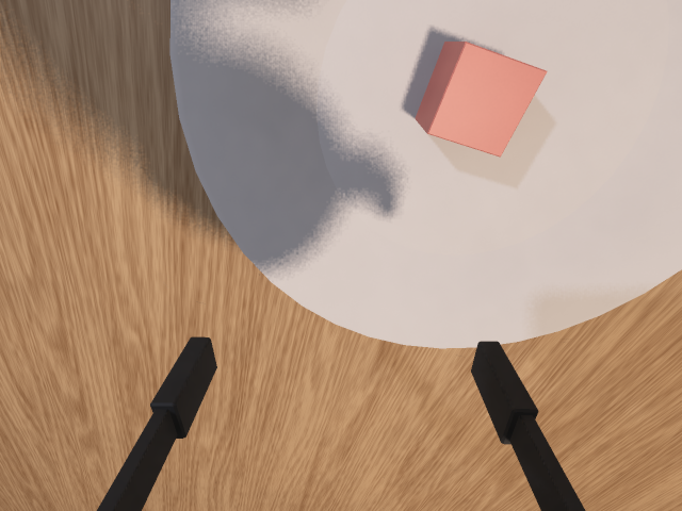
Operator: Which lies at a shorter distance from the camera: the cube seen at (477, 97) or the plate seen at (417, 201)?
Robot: The cube.
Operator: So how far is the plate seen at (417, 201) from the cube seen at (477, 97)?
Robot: 0.062m.
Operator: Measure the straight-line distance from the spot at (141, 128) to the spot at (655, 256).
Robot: 0.262m.
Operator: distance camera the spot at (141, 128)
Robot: 0.163m.
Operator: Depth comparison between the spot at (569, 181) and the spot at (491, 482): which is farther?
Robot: The spot at (491, 482).
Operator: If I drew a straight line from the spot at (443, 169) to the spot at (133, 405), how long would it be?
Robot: 0.304m.
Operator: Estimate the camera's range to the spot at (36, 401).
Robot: 0.285m.
